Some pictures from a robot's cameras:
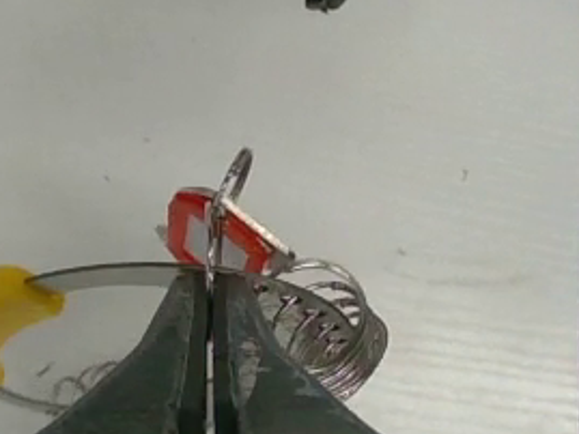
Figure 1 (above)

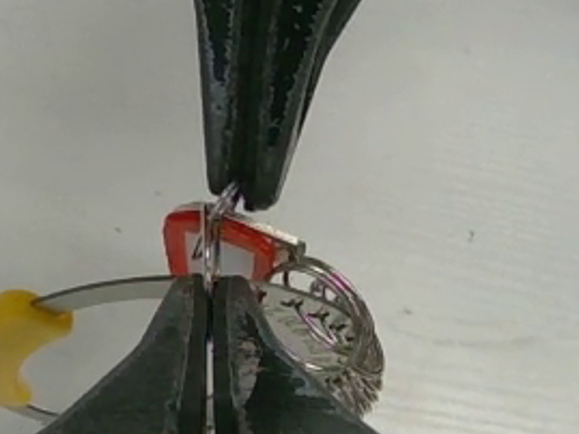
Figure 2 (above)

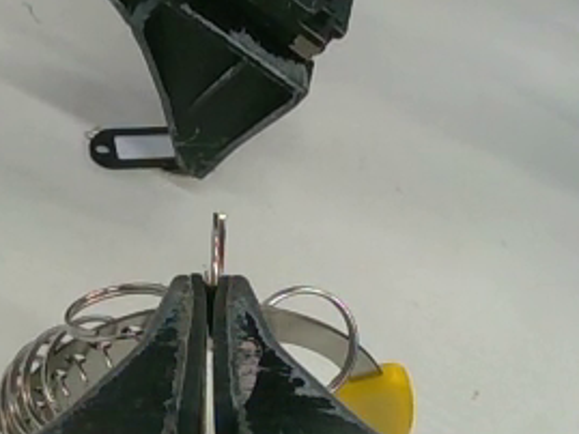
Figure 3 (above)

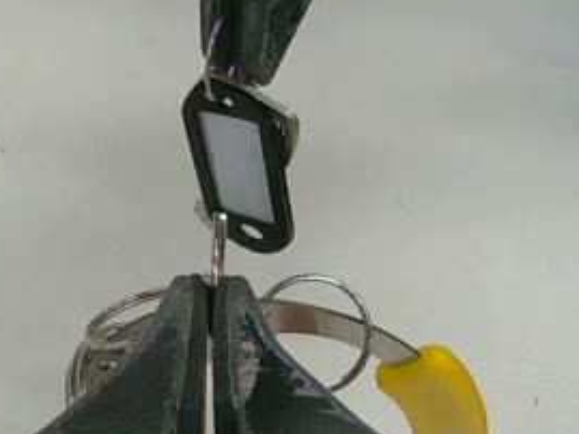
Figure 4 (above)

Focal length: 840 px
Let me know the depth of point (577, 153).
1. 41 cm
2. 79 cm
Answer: 1
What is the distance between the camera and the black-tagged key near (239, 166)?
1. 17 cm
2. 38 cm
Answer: 1
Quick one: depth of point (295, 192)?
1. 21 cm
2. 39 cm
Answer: 2
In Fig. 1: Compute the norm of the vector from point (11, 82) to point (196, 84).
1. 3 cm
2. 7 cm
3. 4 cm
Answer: 2
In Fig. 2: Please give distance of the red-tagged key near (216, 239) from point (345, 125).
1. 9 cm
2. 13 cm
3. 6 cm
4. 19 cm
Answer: 4
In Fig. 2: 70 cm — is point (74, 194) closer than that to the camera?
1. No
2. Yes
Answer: 2
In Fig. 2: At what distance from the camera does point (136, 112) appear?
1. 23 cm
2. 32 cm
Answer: 2
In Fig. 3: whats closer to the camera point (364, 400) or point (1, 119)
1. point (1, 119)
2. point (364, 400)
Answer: 2
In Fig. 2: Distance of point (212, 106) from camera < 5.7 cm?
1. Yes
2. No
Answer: 2
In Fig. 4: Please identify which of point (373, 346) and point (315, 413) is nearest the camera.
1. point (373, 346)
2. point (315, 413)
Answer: 2
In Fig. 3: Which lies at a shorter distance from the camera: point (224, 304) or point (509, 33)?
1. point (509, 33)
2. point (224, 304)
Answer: 2
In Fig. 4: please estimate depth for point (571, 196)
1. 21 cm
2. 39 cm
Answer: 2
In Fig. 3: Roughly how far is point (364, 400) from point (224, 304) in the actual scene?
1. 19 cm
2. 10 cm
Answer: 1
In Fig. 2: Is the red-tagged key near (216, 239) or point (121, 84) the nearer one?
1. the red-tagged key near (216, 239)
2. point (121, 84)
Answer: 1
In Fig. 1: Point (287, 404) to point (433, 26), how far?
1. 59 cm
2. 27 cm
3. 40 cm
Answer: 2
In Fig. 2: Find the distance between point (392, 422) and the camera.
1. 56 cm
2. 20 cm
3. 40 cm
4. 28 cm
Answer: 4
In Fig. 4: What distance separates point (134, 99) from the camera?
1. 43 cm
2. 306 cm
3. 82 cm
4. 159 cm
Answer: 1
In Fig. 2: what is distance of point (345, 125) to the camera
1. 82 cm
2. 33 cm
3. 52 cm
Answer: 2
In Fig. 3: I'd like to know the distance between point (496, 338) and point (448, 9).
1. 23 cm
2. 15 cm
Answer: 1
